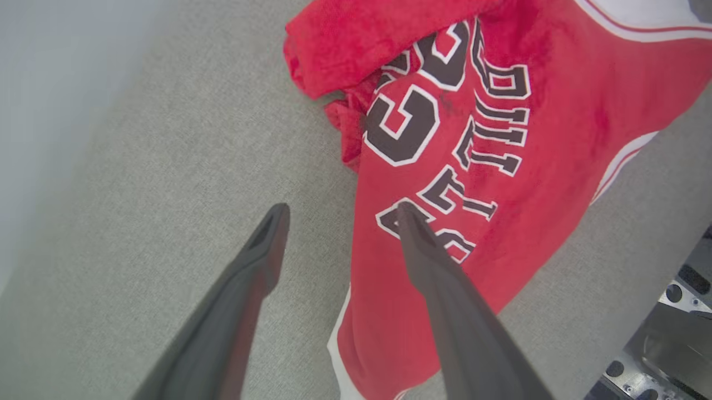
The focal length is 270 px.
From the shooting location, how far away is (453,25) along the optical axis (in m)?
0.15

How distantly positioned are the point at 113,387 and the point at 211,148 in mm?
237

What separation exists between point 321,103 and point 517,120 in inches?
5.57

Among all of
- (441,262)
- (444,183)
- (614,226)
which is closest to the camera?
(441,262)

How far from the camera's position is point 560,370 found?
8.00 inches

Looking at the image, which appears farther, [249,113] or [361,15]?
[249,113]

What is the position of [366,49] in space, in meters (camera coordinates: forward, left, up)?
(0.170, -0.006, 0.089)

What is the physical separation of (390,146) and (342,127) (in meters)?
0.05

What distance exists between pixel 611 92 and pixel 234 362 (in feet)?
0.82

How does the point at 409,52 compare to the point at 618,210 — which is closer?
the point at 409,52

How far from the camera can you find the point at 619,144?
17.3 cm

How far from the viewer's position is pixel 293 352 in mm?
208

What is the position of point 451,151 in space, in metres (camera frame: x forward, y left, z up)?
(0.160, -0.056, 0.023)

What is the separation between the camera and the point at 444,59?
0.496ft

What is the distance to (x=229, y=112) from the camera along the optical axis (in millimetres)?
229

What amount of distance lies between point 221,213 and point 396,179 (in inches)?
5.95

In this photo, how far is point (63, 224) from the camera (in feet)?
0.84

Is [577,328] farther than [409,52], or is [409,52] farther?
[577,328]

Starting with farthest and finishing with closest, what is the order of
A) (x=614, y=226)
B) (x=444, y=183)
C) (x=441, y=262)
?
(x=614, y=226)
(x=444, y=183)
(x=441, y=262)

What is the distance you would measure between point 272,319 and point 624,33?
33.1 centimetres

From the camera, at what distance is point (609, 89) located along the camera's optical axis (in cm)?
17.3

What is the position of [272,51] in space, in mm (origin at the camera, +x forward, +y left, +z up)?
(228, 71, 118)

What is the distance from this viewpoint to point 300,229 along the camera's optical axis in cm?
21.2
